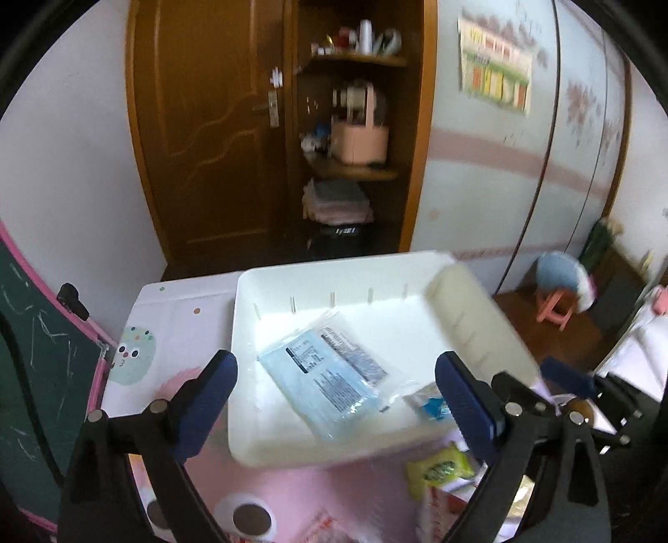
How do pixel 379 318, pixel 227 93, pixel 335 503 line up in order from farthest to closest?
pixel 227 93 > pixel 379 318 > pixel 335 503

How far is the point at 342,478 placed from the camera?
210mm

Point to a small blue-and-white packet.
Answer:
[432, 403]

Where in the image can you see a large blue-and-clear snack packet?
(329,371)

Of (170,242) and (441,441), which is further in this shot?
(170,242)

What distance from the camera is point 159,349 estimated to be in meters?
0.319

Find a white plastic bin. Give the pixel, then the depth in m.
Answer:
(334, 267), 0.348 m

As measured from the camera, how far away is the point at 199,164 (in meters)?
1.136

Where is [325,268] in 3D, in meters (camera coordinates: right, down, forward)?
(-0.009, -0.020, 0.346)

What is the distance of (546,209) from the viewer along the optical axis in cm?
101.0

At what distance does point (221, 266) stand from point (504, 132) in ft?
5.423

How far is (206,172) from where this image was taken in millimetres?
1177

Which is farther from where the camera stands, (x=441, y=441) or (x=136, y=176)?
(x=136, y=176)

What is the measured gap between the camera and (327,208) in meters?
1.099

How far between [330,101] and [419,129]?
65.3cm

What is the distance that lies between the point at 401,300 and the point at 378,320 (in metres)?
0.058

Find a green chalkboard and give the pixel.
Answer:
(33,376)

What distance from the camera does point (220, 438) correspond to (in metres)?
0.235

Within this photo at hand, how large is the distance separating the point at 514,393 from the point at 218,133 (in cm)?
143.3

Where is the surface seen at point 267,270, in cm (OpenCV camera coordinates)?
(-8.5, -1.7, 33.0)

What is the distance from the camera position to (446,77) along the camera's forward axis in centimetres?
55.9
